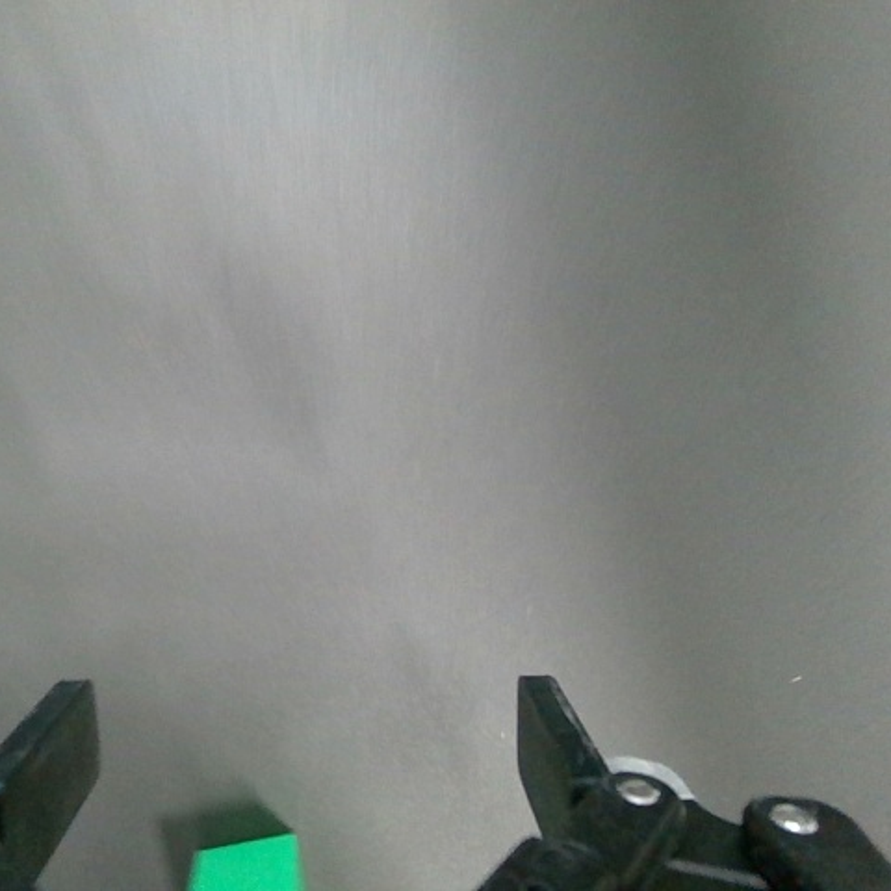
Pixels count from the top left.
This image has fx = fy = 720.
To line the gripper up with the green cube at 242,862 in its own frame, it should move 29 mm to the left and 89 mm down.
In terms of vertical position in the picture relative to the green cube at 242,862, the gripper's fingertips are further up.
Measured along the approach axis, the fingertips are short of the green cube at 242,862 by 79 mm.
